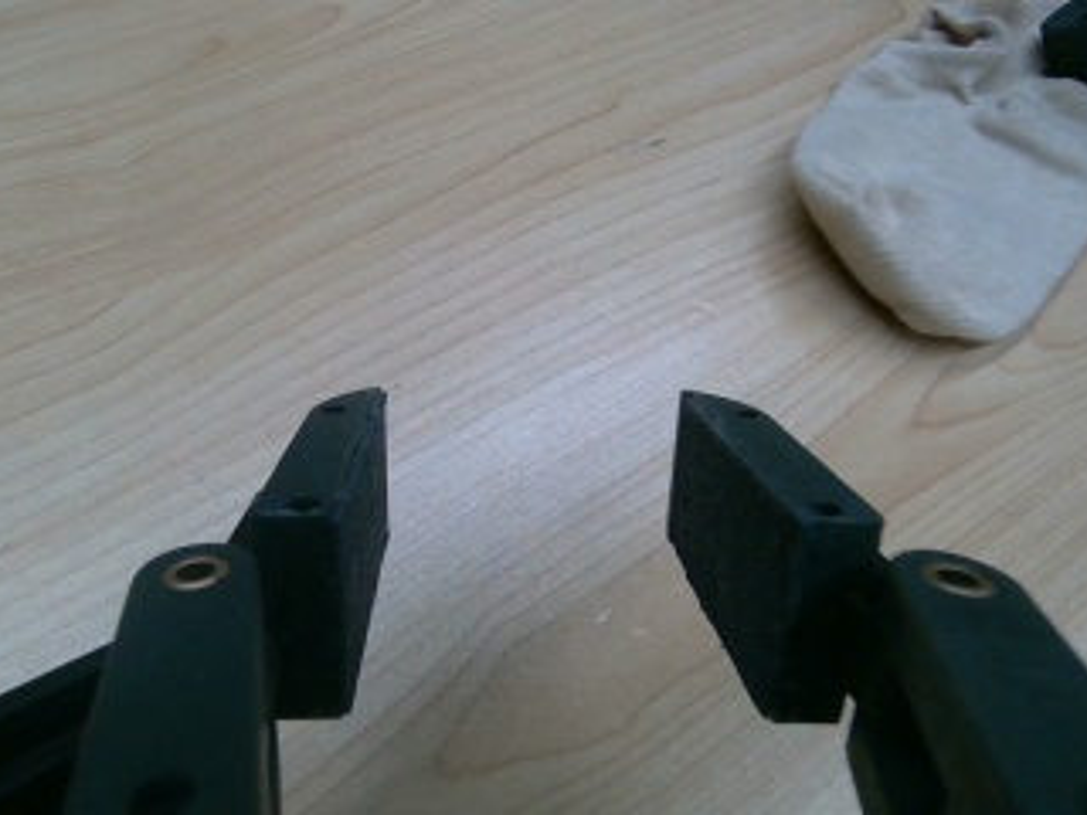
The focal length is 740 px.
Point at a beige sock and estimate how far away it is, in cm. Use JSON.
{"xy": [963, 157], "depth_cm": 21.8}
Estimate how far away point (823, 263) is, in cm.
19.6
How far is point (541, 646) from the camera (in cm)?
13.9
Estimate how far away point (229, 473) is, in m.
0.16
